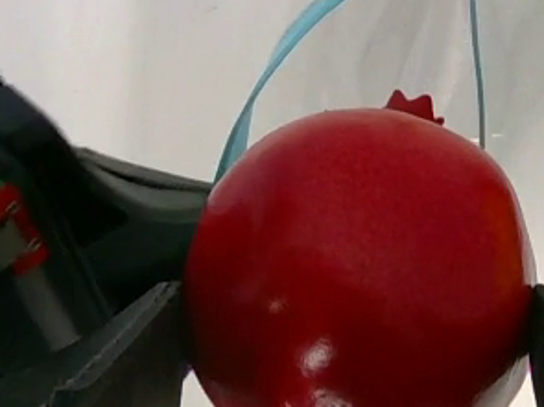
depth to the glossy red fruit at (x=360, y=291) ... 12 cm
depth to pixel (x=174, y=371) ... 14 cm
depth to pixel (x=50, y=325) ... 15 cm
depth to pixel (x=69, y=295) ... 16 cm
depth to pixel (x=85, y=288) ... 16 cm
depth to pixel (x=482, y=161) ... 14 cm
